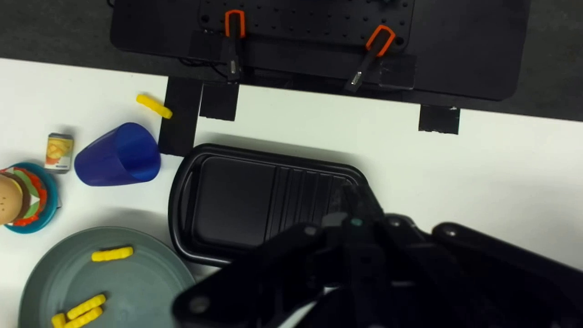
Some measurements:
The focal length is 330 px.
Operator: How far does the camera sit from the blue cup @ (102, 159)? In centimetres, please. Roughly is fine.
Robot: Roughly 40 centimetres from the viewpoint.
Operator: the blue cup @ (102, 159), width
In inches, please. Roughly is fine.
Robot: 3 inches or so.
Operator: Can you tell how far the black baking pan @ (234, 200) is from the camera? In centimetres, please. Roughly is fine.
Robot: 44 centimetres, roughly.
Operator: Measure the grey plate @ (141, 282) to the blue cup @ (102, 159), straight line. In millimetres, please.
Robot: Estimated: 175 millimetres.
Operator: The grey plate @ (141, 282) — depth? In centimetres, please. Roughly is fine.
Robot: I'd estimate 45 centimetres.
